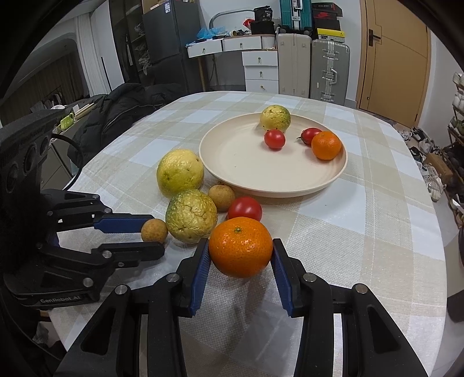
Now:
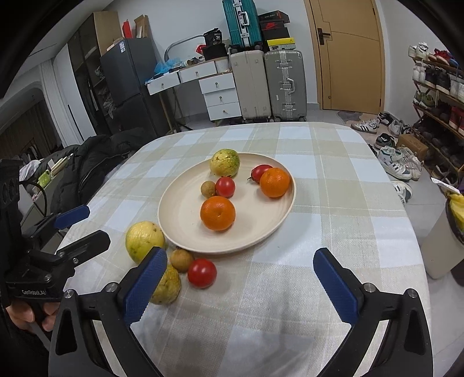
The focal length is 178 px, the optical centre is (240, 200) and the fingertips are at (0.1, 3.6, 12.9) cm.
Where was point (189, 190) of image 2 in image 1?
[234, 136]
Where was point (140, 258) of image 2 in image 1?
[173, 187]
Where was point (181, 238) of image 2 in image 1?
[225, 174]
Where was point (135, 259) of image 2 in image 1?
[165, 188]
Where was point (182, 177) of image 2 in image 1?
[228, 123]
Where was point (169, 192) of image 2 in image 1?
[212, 133]
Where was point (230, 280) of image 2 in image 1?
[274, 226]
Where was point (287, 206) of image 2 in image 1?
[337, 169]
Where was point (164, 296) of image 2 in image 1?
[198, 231]
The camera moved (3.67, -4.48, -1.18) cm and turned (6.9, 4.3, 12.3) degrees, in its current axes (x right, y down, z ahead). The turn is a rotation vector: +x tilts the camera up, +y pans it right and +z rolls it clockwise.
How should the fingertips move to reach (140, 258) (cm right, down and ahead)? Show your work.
In image 1: (173, 187)
Lens distortion: too large to triangulate
Depth by eye ≈ 17.6 cm
Right of the camera ≈ -11.7 cm
Down from the camera ≈ 6.7 cm
Offset = (right, down, depth) - fingertips = (-11.7, 6.7, 17.6) - (0.1, 3.6, 12.9) = (-11.8, 3.1, 4.7) cm
Would closing now pinch that exact spot? no
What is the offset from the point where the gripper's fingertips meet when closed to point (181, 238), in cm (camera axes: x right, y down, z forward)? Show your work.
In image 1: (225, 174)
Lens distortion: small
With the camera's turn undone = (225, 174) rotated by (-6.9, -4.3, -12.3) degrees = (209, 201)
Disparity in y = 201 - 238 = -37 px
Pixels from centre = 201 - 200 = 1 px
Depth = (focal length * move down - pixels from centre * move ahead) / disparity = (178 * (-4.48) - 1 * (-1.18)) / (-37) = (-797.44 - (-1.18)) / (-37) = -796.26 / (-37) = 21.5 cm
Right of the camera ≈ -7.5 cm
Down from the camera ≈ 4.8 cm
Offset = (right, down, depth) - fingertips = (-7.5, 4.8, 21.5) - (0.1, 3.6, 12.9) = (-7.6, 1.2, 8.6) cm
Would closing now pinch that exact spot? no
